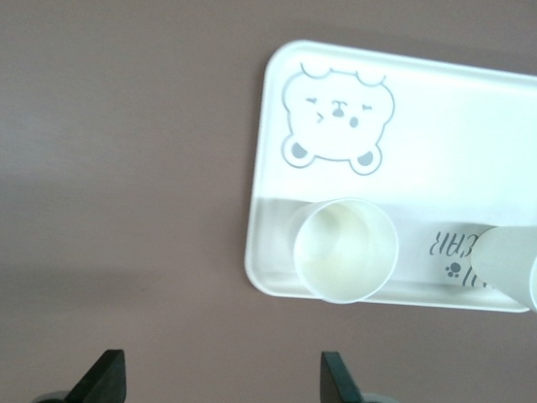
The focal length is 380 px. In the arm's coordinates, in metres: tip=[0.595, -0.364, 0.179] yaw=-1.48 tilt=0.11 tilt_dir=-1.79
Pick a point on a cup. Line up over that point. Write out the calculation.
Cup: pixel (511, 257)
Spot straight below the gripper: (213, 277)
Gap right in the image ≈ 0.246 m
Gap up in the image ≈ 0.020 m
Image right, in the arm's axes = (cos(yaw), sin(yaw)) = (cos(-1.48), sin(-1.48)) = (0.091, -0.996)
Image up, in the arm's axes = (-sin(yaw), cos(yaw)) = (0.996, 0.091)
Move = gap right × image right + gap up × image up = 0.246 × (0.091, -0.996) + 0.020 × (0.996, 0.091) = (0.042, -0.243) m
Target = tip + move = (0.595, -0.364) + (0.042, -0.243) = (0.637, -0.607) m
Length of the move = √(0.042² + (-0.243)²) = 0.247 m
Lined up before moving (within 0.02 m)? 0.247 ≥ 0.02, so no
